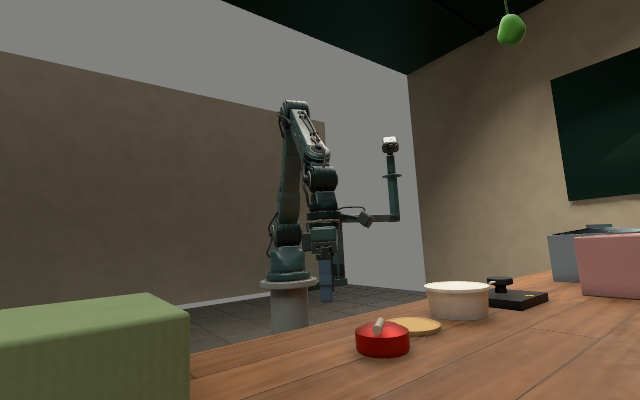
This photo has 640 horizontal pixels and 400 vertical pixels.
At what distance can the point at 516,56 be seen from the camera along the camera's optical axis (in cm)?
499.5

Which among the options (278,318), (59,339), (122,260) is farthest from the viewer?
(122,260)

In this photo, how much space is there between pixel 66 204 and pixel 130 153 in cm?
133.2

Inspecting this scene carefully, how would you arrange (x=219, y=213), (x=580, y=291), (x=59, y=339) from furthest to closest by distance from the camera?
(x=219, y=213), (x=580, y=291), (x=59, y=339)

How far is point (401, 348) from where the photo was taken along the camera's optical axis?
1.885ft

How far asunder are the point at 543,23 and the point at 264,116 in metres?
5.583

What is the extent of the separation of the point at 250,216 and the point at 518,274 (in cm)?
518.6

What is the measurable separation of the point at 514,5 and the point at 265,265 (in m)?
6.473

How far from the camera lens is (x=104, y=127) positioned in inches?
232.48

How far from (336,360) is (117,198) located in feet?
21.145

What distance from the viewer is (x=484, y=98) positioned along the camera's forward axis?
17.613 feet

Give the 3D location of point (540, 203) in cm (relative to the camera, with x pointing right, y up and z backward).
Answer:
(313.0, -5.0, -466.6)

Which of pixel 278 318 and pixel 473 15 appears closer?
pixel 278 318

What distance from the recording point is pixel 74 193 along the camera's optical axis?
18.097ft

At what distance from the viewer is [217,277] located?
6.735 metres

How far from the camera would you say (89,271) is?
18.023ft

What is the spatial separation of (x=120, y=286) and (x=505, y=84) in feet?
23.586

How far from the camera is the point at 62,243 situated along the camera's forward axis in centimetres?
533.3

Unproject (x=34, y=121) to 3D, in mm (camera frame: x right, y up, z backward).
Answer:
(-4631, 1273, -5332)

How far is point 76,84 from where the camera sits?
5.742 m

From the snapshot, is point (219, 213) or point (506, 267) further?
point (219, 213)

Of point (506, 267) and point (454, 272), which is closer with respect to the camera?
point (506, 267)

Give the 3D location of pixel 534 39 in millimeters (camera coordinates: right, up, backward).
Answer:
(3134, 2345, -4804)
